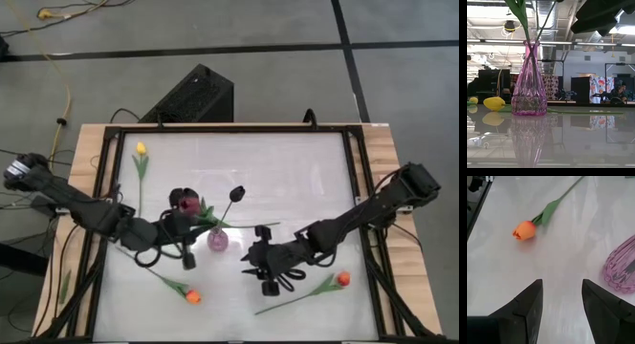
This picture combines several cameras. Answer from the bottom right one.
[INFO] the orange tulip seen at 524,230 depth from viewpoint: 11 inches
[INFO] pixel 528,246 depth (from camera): 11 inches
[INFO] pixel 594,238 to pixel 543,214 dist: 4 inches
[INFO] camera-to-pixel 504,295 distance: 10 inches
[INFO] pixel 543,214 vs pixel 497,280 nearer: Pixel 497,280
